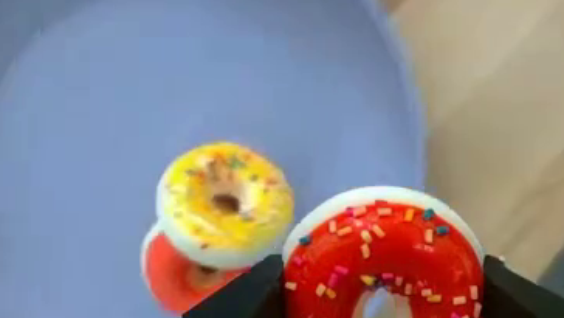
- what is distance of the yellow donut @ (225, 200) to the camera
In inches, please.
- Somewhere near 7.0 in.
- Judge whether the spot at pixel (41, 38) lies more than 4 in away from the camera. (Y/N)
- Y
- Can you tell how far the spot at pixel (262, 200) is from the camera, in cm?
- Close to 18.0 cm.
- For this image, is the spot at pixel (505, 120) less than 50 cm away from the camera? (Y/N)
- Y
